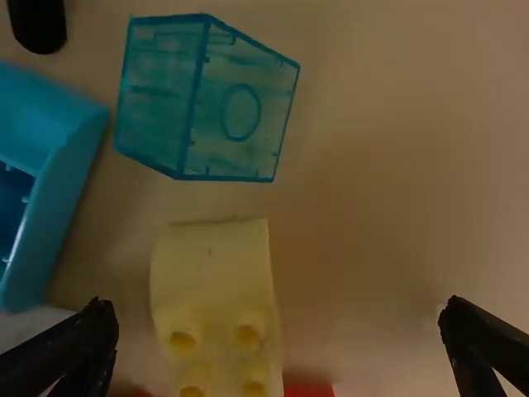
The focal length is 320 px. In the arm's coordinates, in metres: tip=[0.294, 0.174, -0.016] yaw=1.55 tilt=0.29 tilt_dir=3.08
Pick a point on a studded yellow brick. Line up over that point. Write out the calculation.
Studded yellow brick: pixel (213, 277)
Going straight down, the gripper lands at: (273, 318)
Offset right in the picture: about -0.016 m
Offset up in the picture: about 0.014 m
Picture right, in the arm's axes = (cos(yaw), sin(yaw)) = (cos(1.55), sin(1.55)) = (0.021, 1.000)
Picture up, in the arm's axes = (-sin(yaw), cos(yaw)) = (-1.000, 0.021)
Move = offset right * picture right + offset up * picture up = -0.016 * (0.021, 1.000) + 0.014 * (-1.000, 0.021) = (-0.014, -0.016) m
New position = tip + move = (0.294, 0.174) + (-0.014, -0.016) = (0.280, 0.158) m
Length of the move = sqrt((-0.014)^2 + (-0.016)^2) = 0.021 m
Lined up already (within 0.02 m)? 0.021 >= 0.02, so no
